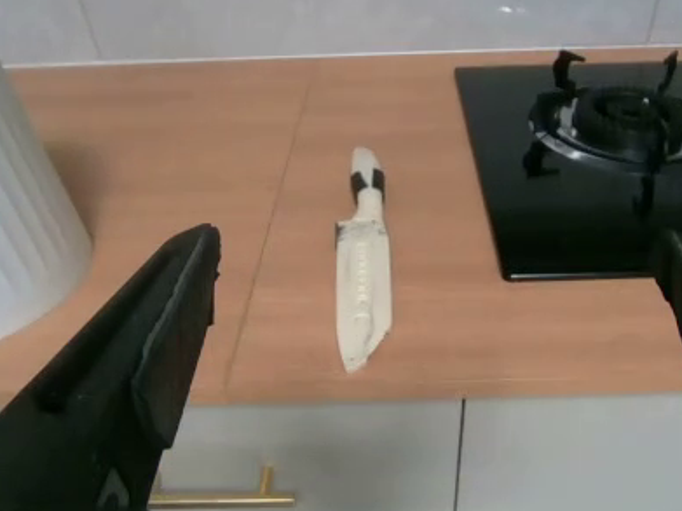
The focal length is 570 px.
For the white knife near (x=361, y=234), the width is 4 cm.
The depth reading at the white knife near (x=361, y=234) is 45 cm.
